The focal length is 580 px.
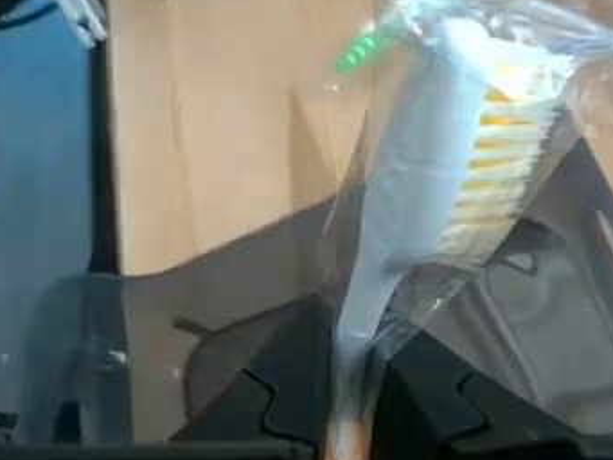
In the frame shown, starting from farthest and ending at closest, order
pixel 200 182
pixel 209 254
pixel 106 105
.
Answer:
pixel 106 105 → pixel 200 182 → pixel 209 254

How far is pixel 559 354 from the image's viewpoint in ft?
0.657

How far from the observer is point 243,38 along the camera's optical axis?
334mm

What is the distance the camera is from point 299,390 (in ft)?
0.224

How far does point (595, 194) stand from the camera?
0.213 metres

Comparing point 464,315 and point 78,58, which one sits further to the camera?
point 78,58

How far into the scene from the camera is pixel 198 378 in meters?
0.261

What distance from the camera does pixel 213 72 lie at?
0.336 m

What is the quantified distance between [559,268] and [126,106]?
0.273 metres

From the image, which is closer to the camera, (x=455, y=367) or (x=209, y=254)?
(x=455, y=367)

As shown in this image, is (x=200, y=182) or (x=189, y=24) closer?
(x=200, y=182)

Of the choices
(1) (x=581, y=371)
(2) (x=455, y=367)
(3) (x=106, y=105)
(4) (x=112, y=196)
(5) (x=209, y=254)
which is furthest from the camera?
(3) (x=106, y=105)

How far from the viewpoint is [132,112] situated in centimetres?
36.2

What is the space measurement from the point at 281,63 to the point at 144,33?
127 mm

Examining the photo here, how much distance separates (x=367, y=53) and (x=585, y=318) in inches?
6.19

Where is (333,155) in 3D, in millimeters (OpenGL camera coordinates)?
(13, 35, -275)

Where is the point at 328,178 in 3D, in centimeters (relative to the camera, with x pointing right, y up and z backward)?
(1.0, 2.4, -27.2)

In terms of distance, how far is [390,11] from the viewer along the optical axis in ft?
0.919

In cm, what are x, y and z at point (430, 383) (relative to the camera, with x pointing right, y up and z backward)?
(1.5, -1.8, -7.0)

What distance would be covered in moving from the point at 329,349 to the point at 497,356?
143mm

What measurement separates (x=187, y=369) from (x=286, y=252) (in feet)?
0.231

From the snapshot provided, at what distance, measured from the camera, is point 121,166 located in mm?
349

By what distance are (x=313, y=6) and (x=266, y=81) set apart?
49 mm
